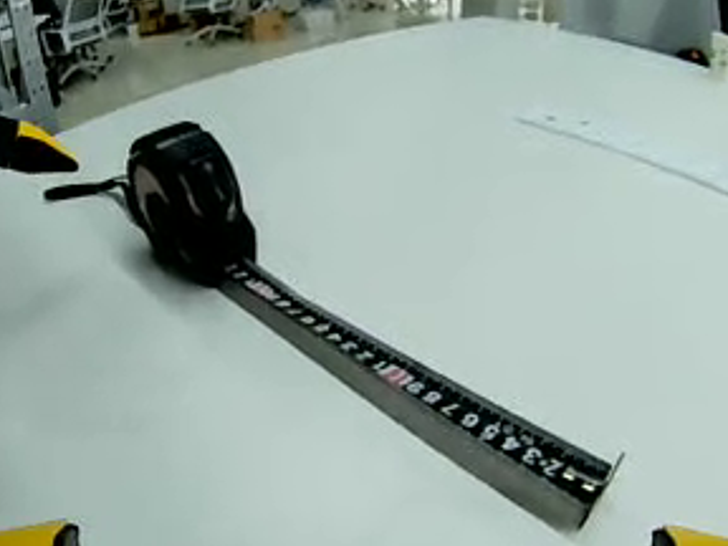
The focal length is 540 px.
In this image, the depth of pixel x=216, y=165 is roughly 28.3 cm.
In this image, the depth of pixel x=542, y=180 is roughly 40.1 cm.
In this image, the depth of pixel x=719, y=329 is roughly 25.3 cm.
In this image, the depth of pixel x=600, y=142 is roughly 46.6 cm.
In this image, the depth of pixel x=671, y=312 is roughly 26.9 cm.
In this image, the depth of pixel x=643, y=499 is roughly 17.9 cm.
